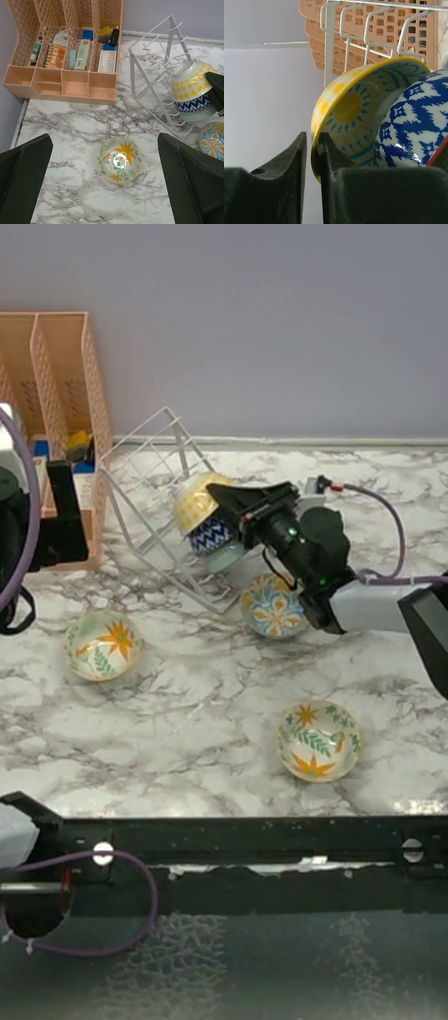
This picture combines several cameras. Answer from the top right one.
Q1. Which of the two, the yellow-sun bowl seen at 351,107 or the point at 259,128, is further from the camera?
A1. The point at 259,128.

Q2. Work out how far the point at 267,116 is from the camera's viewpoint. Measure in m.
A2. 0.670 meters.

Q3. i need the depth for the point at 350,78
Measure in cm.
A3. 12.6 centimeters.

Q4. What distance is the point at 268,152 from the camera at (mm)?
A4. 657 millimeters.

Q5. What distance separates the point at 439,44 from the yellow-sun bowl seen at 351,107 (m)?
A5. 0.271 meters.

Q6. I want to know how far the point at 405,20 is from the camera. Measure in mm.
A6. 369 millimeters.

